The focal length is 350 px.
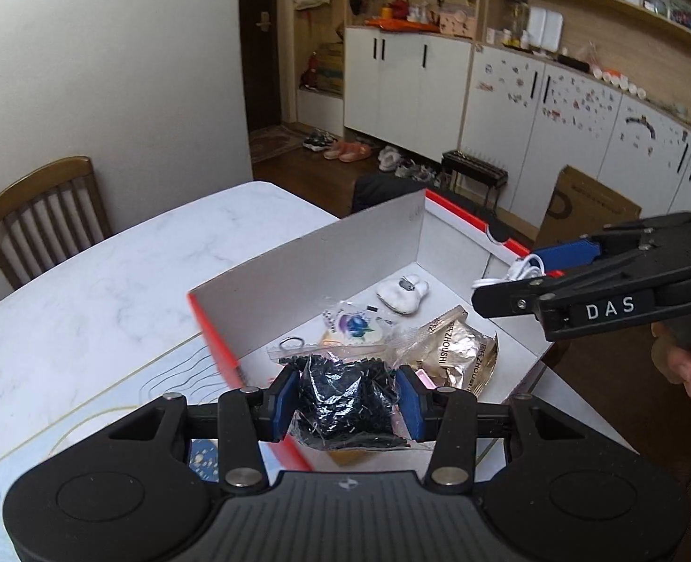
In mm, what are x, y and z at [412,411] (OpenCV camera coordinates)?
(22, 42, 107)

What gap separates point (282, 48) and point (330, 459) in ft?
10.32

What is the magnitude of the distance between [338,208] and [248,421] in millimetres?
1970

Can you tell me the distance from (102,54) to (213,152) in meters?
0.58

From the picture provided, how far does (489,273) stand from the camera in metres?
0.36

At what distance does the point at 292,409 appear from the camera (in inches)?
4.73

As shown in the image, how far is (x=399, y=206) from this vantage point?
0.37 metres

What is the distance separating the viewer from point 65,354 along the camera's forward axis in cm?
32.4

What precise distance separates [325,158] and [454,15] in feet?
4.59

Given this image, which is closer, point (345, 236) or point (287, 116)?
point (345, 236)

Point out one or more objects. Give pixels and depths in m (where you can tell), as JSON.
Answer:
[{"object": "white marble table", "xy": [93, 296], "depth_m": 0.398}, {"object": "white plush toy", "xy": [405, 293], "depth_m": 0.377}, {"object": "gold foil packet", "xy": [464, 357], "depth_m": 0.302}, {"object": "red box", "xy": [213, 333], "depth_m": 0.230}, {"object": "cable", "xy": [520, 274]}]

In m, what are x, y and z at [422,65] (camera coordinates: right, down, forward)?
(0.452, -1.274, 1.766)

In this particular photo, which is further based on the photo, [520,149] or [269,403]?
[520,149]

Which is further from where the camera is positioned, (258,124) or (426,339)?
(258,124)

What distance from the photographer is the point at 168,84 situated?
0.92 m

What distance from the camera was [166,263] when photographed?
449mm

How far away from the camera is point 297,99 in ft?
9.12

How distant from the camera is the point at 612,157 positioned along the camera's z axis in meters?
1.21
